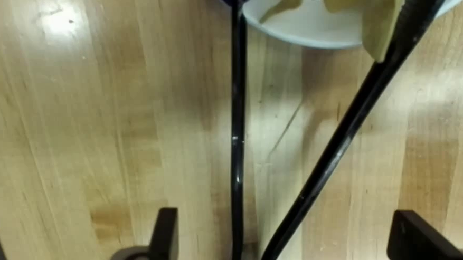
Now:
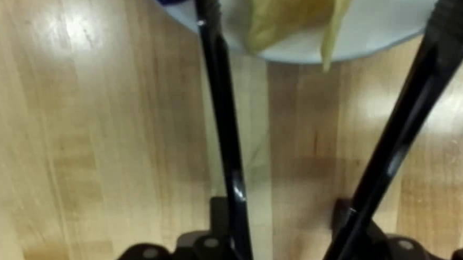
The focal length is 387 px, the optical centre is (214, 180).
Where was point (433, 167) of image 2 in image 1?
[430, 128]
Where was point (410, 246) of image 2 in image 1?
on the gripper
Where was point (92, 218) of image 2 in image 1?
[151, 180]
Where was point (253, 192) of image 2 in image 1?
[287, 153]
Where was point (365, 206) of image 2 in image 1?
moved
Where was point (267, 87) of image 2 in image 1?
[301, 68]
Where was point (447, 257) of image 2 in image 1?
[441, 201]
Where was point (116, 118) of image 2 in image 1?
[176, 96]
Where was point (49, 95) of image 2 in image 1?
[121, 79]
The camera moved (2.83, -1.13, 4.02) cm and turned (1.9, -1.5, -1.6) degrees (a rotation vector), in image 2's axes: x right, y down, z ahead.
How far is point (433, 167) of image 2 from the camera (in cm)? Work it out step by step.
Same point in image 1: (430, 128)
Lens distortion: small
Corrected for the turn = (430, 128) rotated by (-1.9, 1.5, 1.6) degrees = (444, 147)
Shift in y = 147 − 167 = -20 px
Pixels from centre = 147 − 180 = -33 px
Depth = (focal length × move down − pixels from centre × move ahead) / shift = (387 × (-1.13) − (-33) × 4.02) / (-20) = (-437.31 − (-132.66)) / (-20) = -304.65 / (-20) = 15.2 cm
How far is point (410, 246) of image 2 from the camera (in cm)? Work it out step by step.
Same point in image 1: it moves with the camera, so can't triangulate
Estimated depth ≈ 12.3 cm
